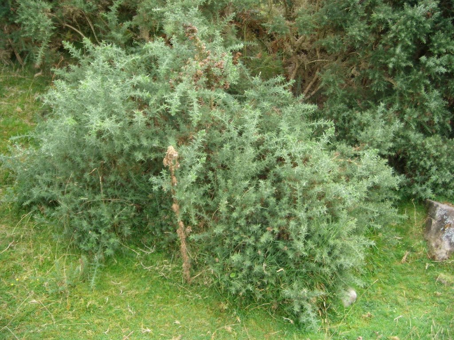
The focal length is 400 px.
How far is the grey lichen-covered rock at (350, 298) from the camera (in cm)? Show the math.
Edge pixels: (342, 302), (356, 292)
Actual size ≈ 16.8 cm
Size in the image = √((356 - 342)² + (302 - 292)²) = 17 px
Depth = focal length · actual size / size in the image = 400 · 16.8 / 17 = 395.3 cm
